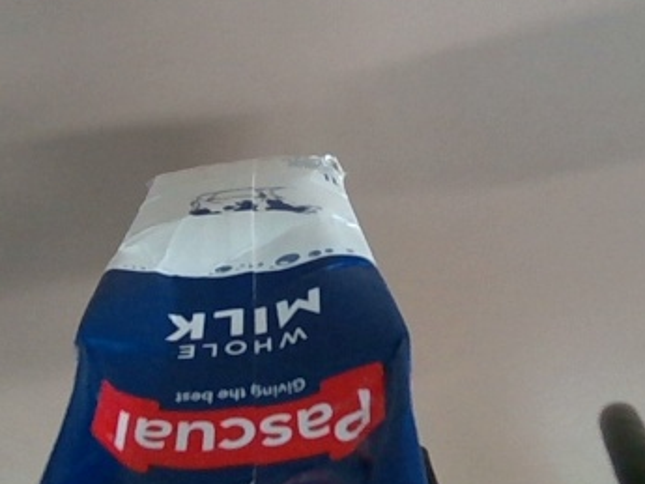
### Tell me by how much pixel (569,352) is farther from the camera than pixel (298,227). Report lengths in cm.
It's 31.5 centimeters farther away.

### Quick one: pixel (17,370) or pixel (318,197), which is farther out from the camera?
It would be pixel (17,370).

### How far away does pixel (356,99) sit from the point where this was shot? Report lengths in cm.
40.0 centimeters.

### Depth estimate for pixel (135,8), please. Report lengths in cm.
Estimated at 36.6 centimeters.

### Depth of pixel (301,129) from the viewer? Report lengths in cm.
About 40.7 centimeters.

